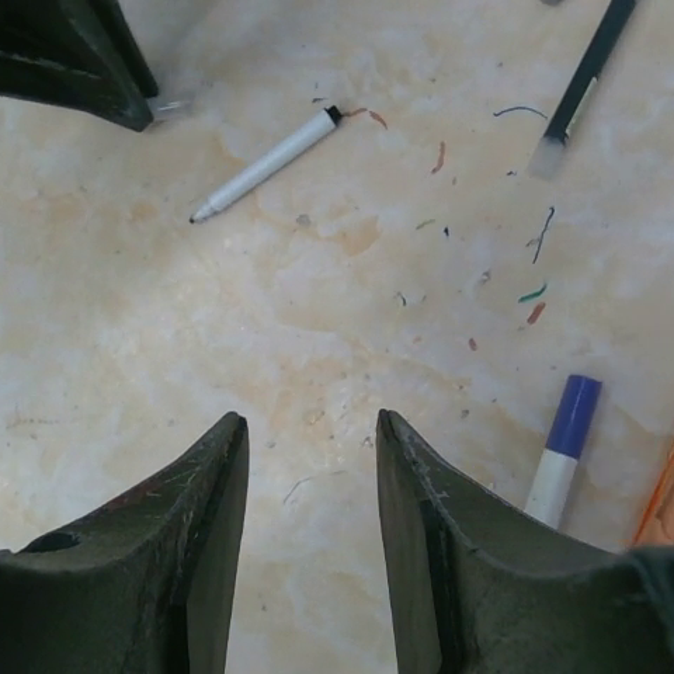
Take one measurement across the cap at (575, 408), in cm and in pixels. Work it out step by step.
Real size ~ 2.9 cm
Opposite edges: (561, 453), (586, 378)
Size in pixels = sqrt((586 - 561)**2 + (453 - 378)**2) = 79 px
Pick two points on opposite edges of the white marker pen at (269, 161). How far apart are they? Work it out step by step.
Real size ~ 8.6 cm
Opposite edges: (189, 220), (338, 112)
Size in pixels = sqrt((338 - 189)**2 + (220 - 112)**2) = 184 px
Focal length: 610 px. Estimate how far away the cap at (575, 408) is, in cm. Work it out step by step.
Depth = focal length * real size / size in pixels = 610 * 2.9 / 79 = 22.4 cm
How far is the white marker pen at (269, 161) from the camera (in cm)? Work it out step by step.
Depth = focal length * real size / size in pixels = 610 * 8.6 / 184 = 28.5 cm
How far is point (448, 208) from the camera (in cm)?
25.7
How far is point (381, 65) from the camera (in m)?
0.274
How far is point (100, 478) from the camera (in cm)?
28.8
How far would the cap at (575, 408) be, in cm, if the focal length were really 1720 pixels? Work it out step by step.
Depth = focal length * real size / size in pixels = 1720 * 2.9 / 79 = 63.1 cm
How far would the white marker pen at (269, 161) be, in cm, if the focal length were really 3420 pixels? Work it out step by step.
Depth = focal length * real size / size in pixels = 3420 * 8.6 / 184 = 159.8 cm
